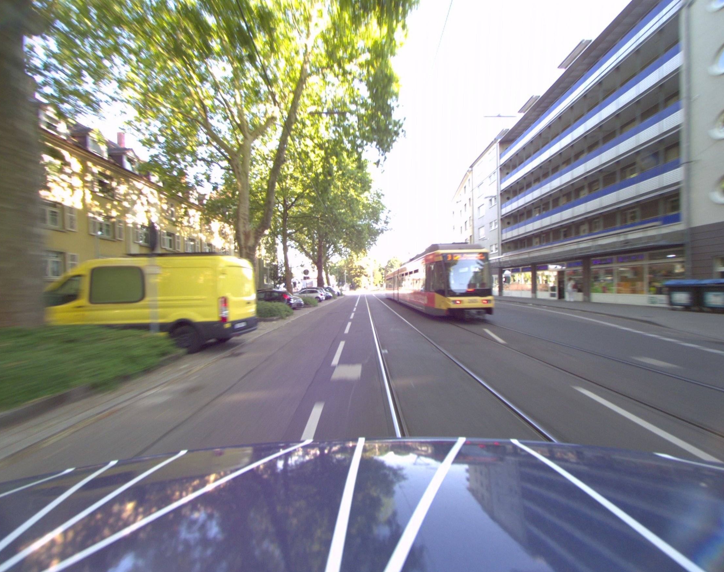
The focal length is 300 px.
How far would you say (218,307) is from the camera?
7.17 m

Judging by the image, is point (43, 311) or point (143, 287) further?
point (143, 287)

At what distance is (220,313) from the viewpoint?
715 cm

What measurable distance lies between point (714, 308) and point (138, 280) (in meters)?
20.4

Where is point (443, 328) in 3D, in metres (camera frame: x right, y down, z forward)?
(2.98, 1.58, 10.85)

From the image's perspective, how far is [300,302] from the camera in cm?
2122

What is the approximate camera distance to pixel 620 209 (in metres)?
19.7

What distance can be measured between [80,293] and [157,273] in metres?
2.18

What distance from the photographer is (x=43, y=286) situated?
538 cm

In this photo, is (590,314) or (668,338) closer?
(668,338)

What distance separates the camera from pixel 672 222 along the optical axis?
14.8 m

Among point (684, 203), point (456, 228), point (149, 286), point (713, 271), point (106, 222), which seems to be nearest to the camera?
point (149, 286)

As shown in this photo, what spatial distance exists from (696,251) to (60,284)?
2380cm

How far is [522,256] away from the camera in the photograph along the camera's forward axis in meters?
26.4

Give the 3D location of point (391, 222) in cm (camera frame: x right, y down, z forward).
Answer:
(457, -988, 4632)

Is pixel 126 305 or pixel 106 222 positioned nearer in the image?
pixel 126 305

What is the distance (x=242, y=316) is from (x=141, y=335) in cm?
230

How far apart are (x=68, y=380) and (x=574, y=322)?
49.5 feet

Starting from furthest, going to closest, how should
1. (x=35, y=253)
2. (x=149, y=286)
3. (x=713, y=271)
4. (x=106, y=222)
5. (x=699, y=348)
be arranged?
(x=106, y=222) → (x=713, y=271) → (x=699, y=348) → (x=149, y=286) → (x=35, y=253)

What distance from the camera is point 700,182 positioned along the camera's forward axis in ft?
44.4

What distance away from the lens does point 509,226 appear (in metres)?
33.0

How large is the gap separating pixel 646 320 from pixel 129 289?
1747 centimetres

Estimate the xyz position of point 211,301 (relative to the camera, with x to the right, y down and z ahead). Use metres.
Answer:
(-3.65, 0.37, 7.17)
